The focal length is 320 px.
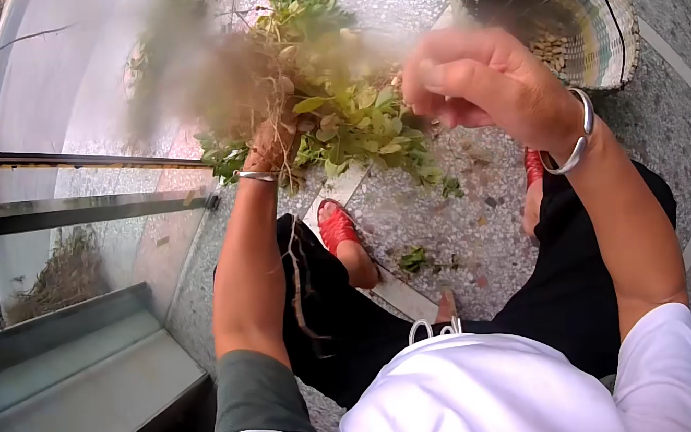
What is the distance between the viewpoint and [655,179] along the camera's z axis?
22.5 centimetres

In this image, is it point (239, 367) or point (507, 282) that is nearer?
point (239, 367)

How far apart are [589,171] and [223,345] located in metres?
0.364

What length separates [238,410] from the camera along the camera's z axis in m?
0.219

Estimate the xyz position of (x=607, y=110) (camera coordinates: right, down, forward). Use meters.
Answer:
(0.633, -0.253, 0.556)

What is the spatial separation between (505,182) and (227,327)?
0.640 metres

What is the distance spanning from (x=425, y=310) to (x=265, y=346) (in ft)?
1.742

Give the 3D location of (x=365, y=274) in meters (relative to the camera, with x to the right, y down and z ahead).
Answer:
(0.041, 0.123, 0.670)

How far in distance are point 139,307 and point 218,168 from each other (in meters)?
0.729

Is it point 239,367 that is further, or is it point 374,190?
point 374,190

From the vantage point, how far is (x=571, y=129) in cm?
14.6

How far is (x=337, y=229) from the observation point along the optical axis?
745 mm

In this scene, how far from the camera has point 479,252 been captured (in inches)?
27.84

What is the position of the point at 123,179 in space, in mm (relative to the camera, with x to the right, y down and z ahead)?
(-879, -119, 1031)

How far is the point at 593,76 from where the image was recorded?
18.81 inches

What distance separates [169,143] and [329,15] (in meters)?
0.649

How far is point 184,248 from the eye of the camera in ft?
3.131

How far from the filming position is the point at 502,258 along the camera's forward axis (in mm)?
692

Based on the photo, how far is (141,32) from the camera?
84.8 centimetres

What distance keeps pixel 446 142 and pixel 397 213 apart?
0.202m
